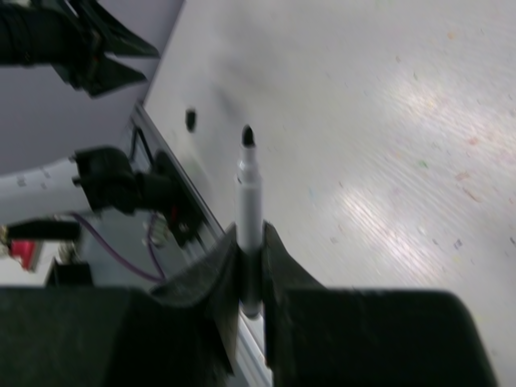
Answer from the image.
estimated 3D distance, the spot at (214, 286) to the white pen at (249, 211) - 3.7 cm
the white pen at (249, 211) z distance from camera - 11.1 cm
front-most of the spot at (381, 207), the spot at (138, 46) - the spot at (381, 207)
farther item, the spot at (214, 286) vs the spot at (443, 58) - the spot at (443, 58)
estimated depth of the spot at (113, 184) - 43.2 cm
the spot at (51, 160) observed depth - 69.2 cm
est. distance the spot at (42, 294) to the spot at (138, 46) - 41.2 cm
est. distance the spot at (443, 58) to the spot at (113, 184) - 40.8 cm
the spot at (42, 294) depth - 3.4 cm
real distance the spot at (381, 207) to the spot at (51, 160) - 70.8 cm
